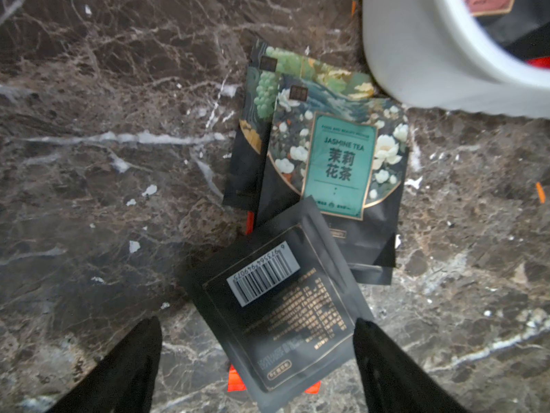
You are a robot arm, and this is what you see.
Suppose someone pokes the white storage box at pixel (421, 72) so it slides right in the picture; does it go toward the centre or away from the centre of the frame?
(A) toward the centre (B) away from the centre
B
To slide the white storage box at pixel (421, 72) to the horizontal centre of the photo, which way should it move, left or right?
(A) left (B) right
A
